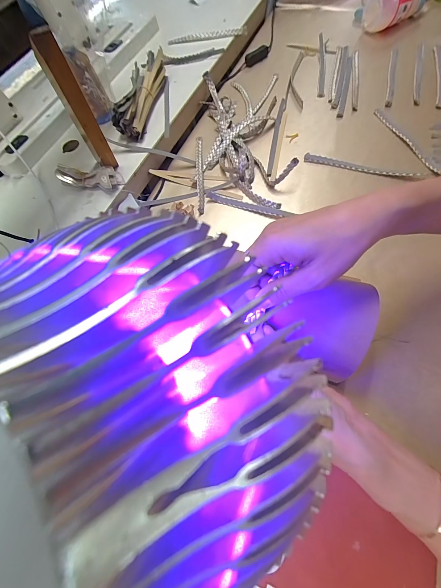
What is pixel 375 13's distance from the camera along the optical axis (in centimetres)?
54.0

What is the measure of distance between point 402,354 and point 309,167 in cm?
33.4

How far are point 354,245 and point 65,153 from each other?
1.859 feet

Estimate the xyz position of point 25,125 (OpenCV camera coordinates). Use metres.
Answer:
(-0.404, -0.349, 0.536)

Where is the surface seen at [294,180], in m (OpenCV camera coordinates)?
(0.129, -0.198, 0.450)

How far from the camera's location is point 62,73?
331mm

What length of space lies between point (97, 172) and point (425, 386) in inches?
22.22

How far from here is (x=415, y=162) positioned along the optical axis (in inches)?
16.59

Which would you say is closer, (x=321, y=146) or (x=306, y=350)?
(x=306, y=350)

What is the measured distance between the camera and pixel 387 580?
247 mm

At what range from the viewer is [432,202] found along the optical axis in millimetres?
203

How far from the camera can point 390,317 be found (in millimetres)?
342

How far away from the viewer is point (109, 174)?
43.7 cm

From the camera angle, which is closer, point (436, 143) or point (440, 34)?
point (436, 143)

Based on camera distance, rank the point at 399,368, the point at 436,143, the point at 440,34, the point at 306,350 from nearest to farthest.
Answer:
the point at 306,350
the point at 399,368
the point at 436,143
the point at 440,34

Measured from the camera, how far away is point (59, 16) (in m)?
0.568

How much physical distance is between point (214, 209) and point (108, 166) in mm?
203

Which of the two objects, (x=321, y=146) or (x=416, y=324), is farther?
(x=321, y=146)

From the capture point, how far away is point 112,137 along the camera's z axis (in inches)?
20.28

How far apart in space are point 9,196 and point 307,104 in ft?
1.970

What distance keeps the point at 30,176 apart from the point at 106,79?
0.776 ft

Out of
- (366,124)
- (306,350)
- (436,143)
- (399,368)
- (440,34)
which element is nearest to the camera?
(306,350)

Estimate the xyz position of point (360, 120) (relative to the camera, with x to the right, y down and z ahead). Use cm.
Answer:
(26.3, -32.6, 48.7)
